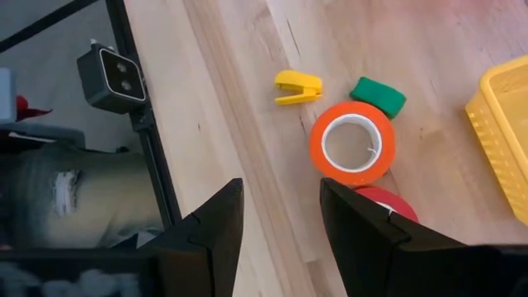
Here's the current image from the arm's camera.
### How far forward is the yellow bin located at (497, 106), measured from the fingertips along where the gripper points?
2.0in

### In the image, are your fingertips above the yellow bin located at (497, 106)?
no

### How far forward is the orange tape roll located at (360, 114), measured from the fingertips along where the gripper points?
3.8in

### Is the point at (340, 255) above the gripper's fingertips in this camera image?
no

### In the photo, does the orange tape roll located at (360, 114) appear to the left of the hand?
no

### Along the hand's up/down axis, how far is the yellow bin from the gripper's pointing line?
up: 1.0in

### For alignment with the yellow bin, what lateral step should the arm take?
right: 4.7in

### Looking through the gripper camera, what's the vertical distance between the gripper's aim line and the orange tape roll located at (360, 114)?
up: 0.4in

